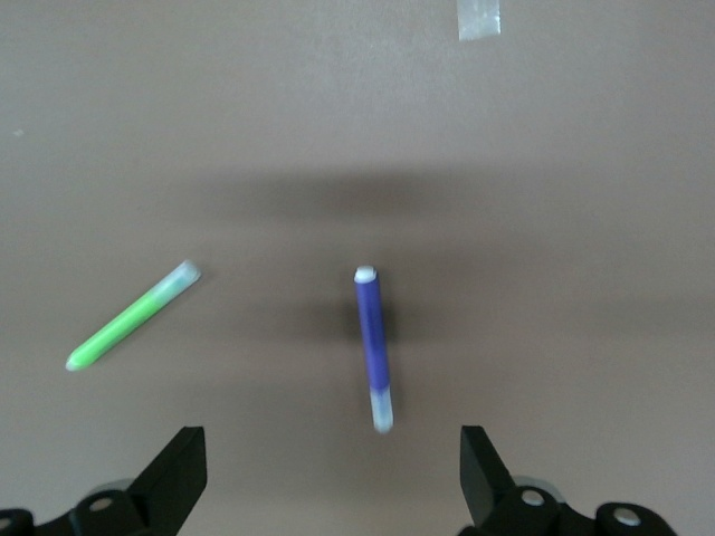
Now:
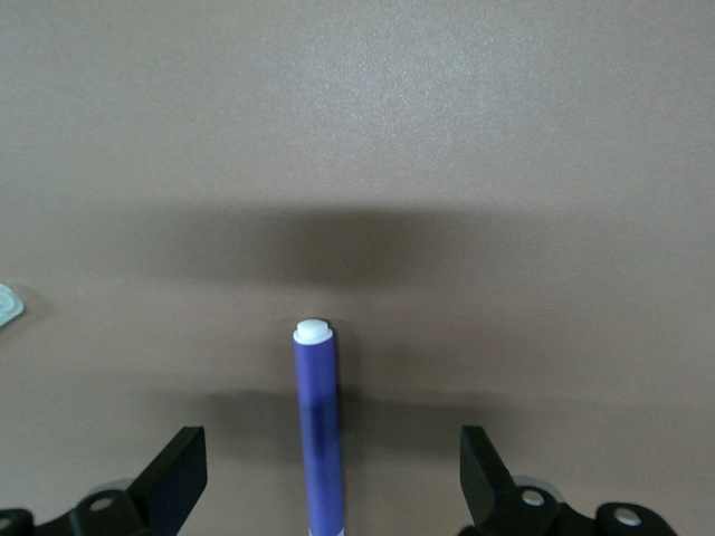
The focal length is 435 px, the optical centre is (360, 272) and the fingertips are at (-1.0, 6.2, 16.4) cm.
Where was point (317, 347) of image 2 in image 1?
[369, 285]
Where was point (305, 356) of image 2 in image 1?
[363, 289]
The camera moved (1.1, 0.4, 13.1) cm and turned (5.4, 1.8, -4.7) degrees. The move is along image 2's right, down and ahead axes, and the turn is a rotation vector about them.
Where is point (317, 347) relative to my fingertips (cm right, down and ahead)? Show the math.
Match in image 1: (369, 285)
Lens distortion: small
With the camera's turn undone = (369, 285) rotated by (-5.4, -1.8, 4.7) degrees = (353, 326)
Shift in x = 353 - 317 = 36 px
Pixels from centre = 353 - 360 = -7 px
Depth = (focal length * move right - pixels from centre * move ahead) / shift = (435 * 1.1 - (-7) * 13.1) / 36 = (478.5 - (-91.7)) / 36 = 570.2 / 36 = 15.8 cm
Right of the camera = (x - centre x) * depth / focal length = (317 - 360) * 15.8 / 435 = -1.6 cm
Down from the camera = (y - centre y) * depth / focal length = (347 - 272) * 15.8 / 435 = 2.7 cm
Offset = (right, down, depth) - fingertips = (-1.6, 2.7, 15.8) - (-1.0, 6.2, 16.4) = (-0.6, -3.5, -0.6) cm
Is that point where the fingertips would close? no
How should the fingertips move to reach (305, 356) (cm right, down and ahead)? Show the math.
Match in image 1: (363, 289)
Lens distortion: small
With the camera's turn undone = (363, 289) rotated by (-5.4, -1.8, 4.7) degrees = (346, 330)
Shift in x = 346 - 305 = 41 px
Pixels from centre = 346 - 360 = -14 px
Depth = (focal length * move right - pixels from centre * move ahead) / shift = (435 * 1.1 - (-14) * 13.1) / 41 = (478.5 - (-183.4)) / 41 = 661.9 / 41 = 16.1 cm
Right of the camera = (x - centre x) * depth / focal length = (305 - 360) * 16.1 / 435 = -2.0 cm
Down from the camera = (y - centre y) * depth / focal length = (356 - 272) * 16.1 / 435 = 3.1 cm
Offset = (right, down, depth) - fingertips = (-2.0, 3.1, 16.1) - (-1.0, 6.2, 16.4) = (-1.0, -3.1, -0.3) cm
Is that point where the fingertips would close? no
